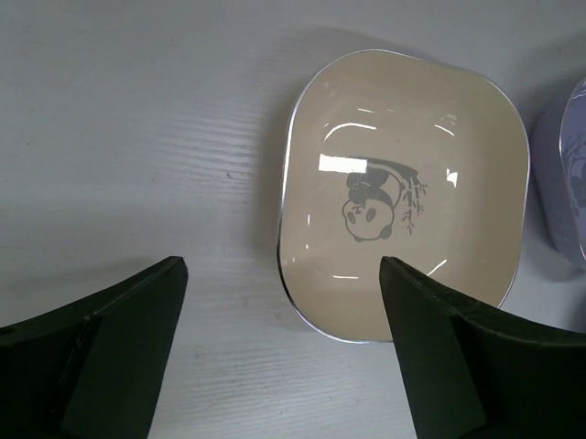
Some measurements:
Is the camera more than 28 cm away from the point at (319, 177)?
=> no
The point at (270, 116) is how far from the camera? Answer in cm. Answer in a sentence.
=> The range from the camera to the point at (270, 116) is 18.4 cm.
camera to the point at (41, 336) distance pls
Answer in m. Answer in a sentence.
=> The camera sees the point at (41, 336) at a depth of 0.070 m.
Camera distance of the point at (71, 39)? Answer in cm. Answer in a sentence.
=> The point at (71, 39) lies at roughly 15.6 cm from the camera.
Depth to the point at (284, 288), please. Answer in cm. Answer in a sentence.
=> The distance from the camera to the point at (284, 288) is 19.3 cm.
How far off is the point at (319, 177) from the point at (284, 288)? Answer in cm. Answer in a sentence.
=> The direct distance between the point at (284, 288) and the point at (319, 177) works out to 6.3 cm.
